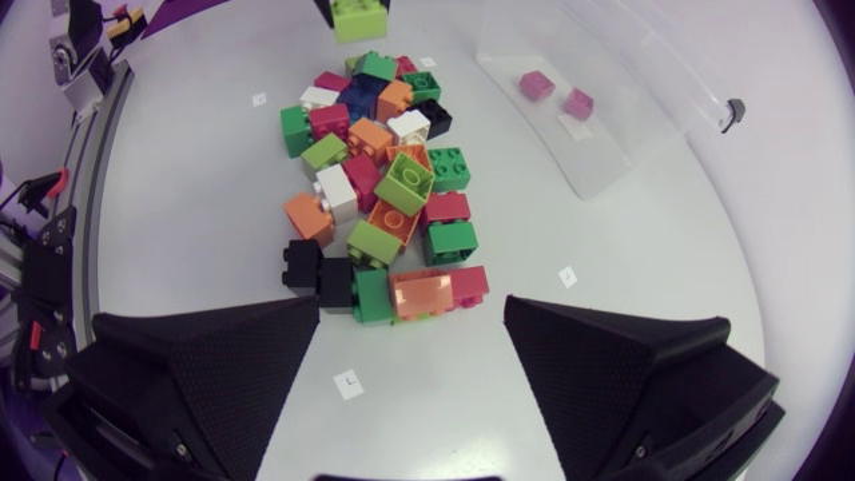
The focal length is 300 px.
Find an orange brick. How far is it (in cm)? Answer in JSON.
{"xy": [310, 219], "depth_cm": 19.3}
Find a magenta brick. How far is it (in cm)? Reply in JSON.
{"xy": [536, 86], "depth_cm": 26.8}
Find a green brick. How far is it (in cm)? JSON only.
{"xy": [402, 189], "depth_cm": 19.1}
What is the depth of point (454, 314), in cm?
21.3
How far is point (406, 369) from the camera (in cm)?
19.2
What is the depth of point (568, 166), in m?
0.274
